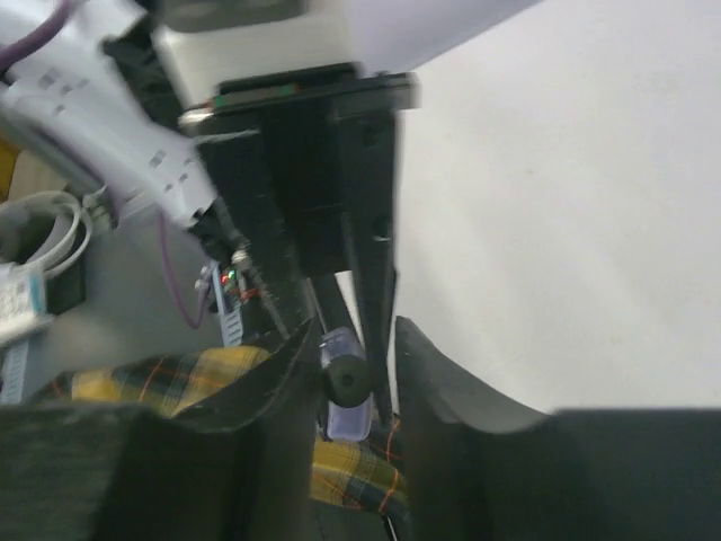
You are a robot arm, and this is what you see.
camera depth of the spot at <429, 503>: 65 millimeters
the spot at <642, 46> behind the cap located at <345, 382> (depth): 423 millimeters
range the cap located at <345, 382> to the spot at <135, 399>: 375 millimeters
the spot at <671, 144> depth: 488 millimeters
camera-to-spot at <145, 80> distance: 238 millimeters
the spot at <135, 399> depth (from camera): 437 millimeters
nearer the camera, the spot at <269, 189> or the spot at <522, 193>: the spot at <269, 189>
